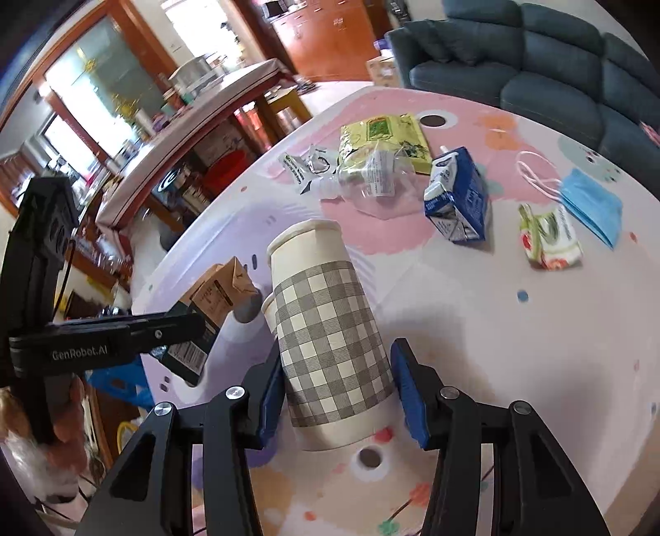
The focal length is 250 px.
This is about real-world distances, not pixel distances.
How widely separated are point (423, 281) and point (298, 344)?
0.119 metres

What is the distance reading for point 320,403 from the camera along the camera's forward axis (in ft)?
0.274

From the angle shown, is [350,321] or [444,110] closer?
[350,321]

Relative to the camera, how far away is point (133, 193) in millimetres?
778

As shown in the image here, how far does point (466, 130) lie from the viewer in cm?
25.4

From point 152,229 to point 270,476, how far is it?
256.6cm

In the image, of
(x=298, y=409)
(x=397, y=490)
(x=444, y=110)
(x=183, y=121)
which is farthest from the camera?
(x=183, y=121)

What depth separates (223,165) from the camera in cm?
136.4

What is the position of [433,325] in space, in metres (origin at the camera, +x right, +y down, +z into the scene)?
(0.063, 0.029, 0.163)

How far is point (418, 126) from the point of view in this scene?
0.865ft

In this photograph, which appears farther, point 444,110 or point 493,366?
point 444,110

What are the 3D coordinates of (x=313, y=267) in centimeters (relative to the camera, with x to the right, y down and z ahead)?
(-1.1, -0.6, 10.3)

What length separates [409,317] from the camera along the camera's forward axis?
0.171 meters

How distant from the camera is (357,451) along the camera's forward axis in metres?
0.137

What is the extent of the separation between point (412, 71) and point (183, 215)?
1.671 metres

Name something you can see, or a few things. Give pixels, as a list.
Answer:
- dark blue sofa (536, 70)

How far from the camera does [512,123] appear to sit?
24.1cm

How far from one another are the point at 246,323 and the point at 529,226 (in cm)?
25.4
